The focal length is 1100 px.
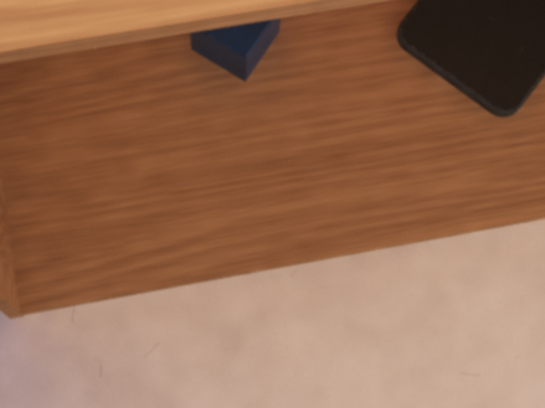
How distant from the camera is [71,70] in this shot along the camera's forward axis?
1.892 feet

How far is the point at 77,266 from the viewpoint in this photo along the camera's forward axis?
0.55m

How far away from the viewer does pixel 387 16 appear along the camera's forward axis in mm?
593

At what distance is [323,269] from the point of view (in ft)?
1.84

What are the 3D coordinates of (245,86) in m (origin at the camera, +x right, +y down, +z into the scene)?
(-0.014, -0.062, 0.579)

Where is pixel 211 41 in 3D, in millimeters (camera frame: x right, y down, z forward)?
(-31, -82, 554)

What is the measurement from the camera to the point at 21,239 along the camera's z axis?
1.812 ft

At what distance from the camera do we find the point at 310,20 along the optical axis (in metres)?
0.59

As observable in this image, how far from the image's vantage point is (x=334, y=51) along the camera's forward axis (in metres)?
0.59

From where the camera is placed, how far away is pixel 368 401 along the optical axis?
0.55 meters

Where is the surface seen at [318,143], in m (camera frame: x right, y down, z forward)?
(0.024, -0.032, 0.572)

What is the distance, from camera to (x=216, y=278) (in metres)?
0.56
